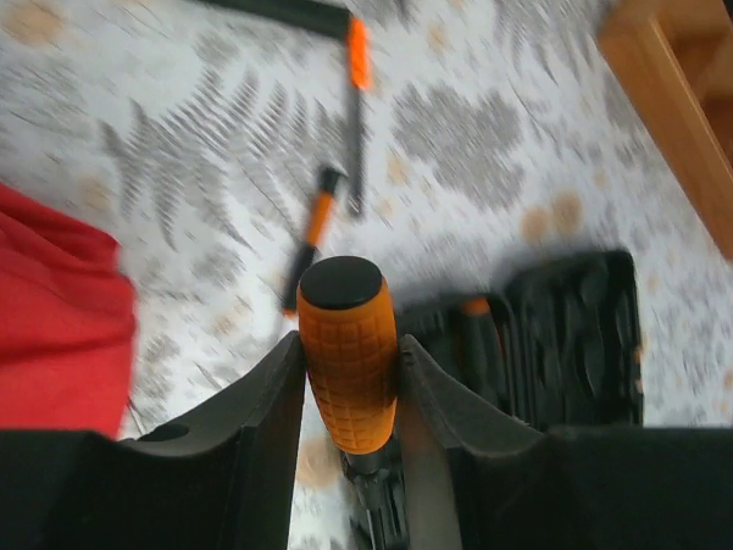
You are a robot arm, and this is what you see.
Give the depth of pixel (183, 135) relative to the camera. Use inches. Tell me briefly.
Approximately 9.9 inches.
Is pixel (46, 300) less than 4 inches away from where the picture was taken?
No.
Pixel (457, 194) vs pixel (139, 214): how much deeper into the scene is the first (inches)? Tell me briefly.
Pixel (457, 194) is 4.1 inches farther back.
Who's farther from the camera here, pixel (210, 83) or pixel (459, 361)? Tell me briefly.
My answer is pixel (459, 361).
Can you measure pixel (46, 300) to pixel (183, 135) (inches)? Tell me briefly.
They're about 4.3 inches apart.
